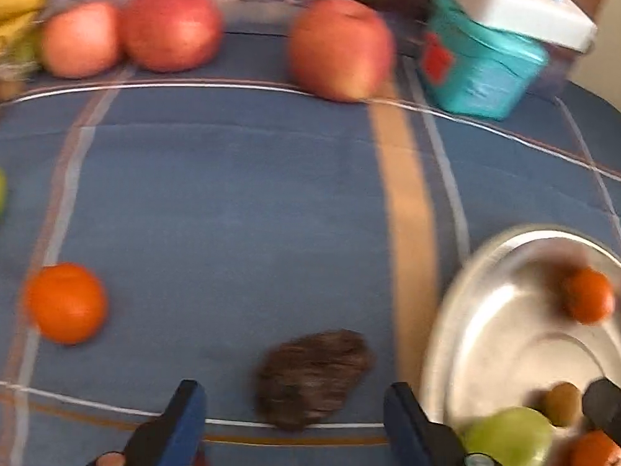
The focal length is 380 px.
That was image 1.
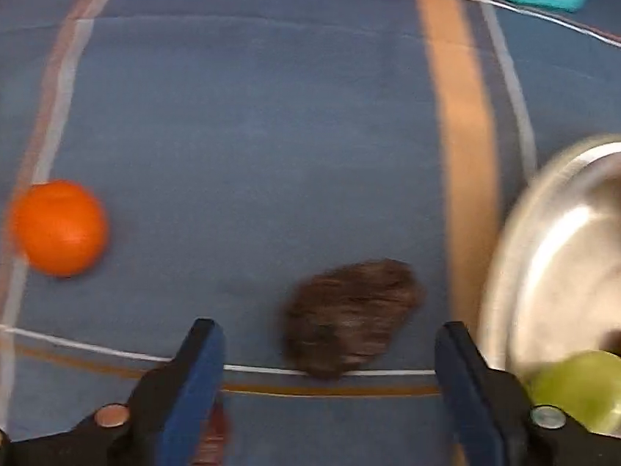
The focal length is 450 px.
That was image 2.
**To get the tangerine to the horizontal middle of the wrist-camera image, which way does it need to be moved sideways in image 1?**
Right.

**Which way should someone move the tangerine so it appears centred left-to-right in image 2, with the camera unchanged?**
Right.

